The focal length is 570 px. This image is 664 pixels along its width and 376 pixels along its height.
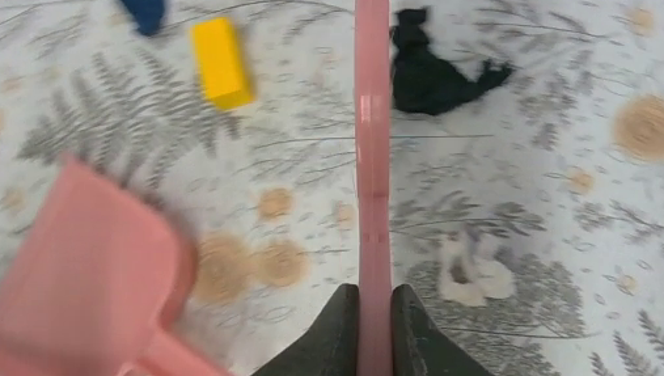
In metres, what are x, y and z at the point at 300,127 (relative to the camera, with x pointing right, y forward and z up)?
(-0.019, 0.371, 0.038)

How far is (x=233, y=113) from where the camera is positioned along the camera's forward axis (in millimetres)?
381

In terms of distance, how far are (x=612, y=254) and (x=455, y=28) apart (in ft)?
0.56

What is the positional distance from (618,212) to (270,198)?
0.703ft

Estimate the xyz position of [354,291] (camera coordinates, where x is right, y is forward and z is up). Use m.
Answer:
(0.006, 0.134, -0.025)

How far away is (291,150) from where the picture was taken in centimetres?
37.0

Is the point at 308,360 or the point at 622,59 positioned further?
the point at 622,59

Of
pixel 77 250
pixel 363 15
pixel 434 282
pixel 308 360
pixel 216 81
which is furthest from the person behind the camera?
pixel 77 250

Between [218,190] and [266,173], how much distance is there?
0.03m

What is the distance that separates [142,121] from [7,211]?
0.11 m

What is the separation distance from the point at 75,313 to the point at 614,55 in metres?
0.38

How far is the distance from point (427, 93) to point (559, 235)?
0.12 metres

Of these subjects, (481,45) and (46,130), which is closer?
(481,45)

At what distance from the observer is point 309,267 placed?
354 millimetres

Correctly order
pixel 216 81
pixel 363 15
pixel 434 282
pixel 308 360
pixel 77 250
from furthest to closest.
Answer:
pixel 77 250 → pixel 216 81 → pixel 434 282 → pixel 363 15 → pixel 308 360

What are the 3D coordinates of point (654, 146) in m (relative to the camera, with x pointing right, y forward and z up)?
(0.194, 0.328, 0.026)

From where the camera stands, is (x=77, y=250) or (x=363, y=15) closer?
(x=363, y=15)

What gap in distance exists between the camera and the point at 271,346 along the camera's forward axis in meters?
0.35

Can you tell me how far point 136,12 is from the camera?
40.1 centimetres

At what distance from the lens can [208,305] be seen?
0.36 m

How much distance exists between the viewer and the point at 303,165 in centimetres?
36.6

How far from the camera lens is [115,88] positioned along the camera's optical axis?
15.76 inches

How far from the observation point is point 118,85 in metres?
0.40
